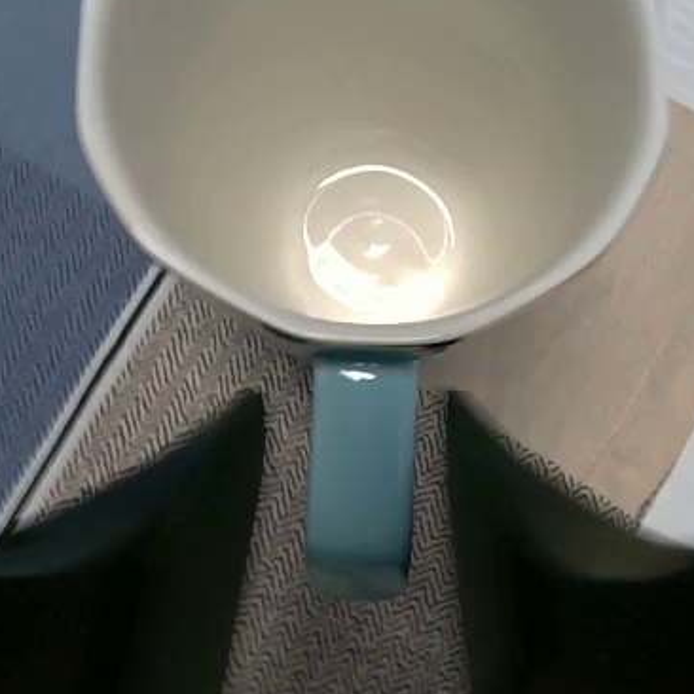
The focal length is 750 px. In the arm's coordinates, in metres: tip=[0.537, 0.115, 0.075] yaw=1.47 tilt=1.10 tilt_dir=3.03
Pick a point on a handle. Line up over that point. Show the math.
Handle: pixel (365, 423)
Spot straight below the gripper: (352, 408)
Error right in the image ~ 0.003 m
Error up in the image ~ -0.006 m
Image right, in the arm's axes = (cos(yaw), sin(yaw)) = (cos(1.47), sin(1.47)) = (0.101, 0.995)
Image up, in the arm's axes = (-sin(yaw), cos(yaw)) = (-0.995, 0.101)
Move = error right * image right + error up * image up = 0.003 * (0.101, 0.995) + (-0.006) * (-0.995, 0.101) = (0.006, 0.002) m
New position = tip + move = (0.537, 0.115) + (0.006, 0.002) = (0.543, 0.117) m
Length of the move = sqrt(0.006**2 + 0.002**2) = 0.006 m
Lined up before moving (within 0.02 m)? 0.006 < 0.02, so yes
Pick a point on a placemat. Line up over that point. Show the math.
Placemat: pixel (334, 683)
Spot straight below the gripper: (352, 408)
Error right in the image ~ -0.004 m
Error up in the image ~ -0.065 m
Image right, in the arm's axes = (cos(yaw), sin(yaw)) = (cos(1.47), sin(1.47)) = (0.101, 0.995)
Image up, in the arm's axes = (-sin(yaw), cos(yaw)) = (-0.995, 0.101)
Move = error right * image right + error up * image up = -0.004 * (0.101, 0.995) + (-0.065) * (-0.995, 0.101) = (0.064, -0.011) m
New position = tip + move = (0.537, 0.115) + (0.064, -0.011) = (0.601, 0.104) m
Length of the move = sqrt(0.064**2 + (-0.011)**2) = 0.065 m
Lined up before moving (within 0.02 m)? 0.065 >= 0.02, so no
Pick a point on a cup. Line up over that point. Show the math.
Cup: pixel (372, 105)
Spot straight below the gripper: (352, 408)
Error right in the image ~ 0.004 m
Error up in the image ~ 0.062 m
Image right, in the arm's axes = (cos(yaw), sin(yaw)) = (cos(1.47), sin(1.47)) = (0.101, 0.995)
Image up, in the arm's axes = (-sin(yaw), cos(yaw)) = (-0.995, 0.101)
Move = error right * image right + error up * image up = 0.004 * (0.101, 0.995) + 0.062 * (-0.995, 0.101) = (-0.061, 0.010) m
New position = tip + move = (0.537, 0.115) + (-0.061, 0.010) = (0.476, 0.125) m
Length of the move = sqrt((-0.061)**2 + 0.010**2) = 0.062 m
Lined up before moving (within 0.02 m)? 0.062 >= 0.02, so no
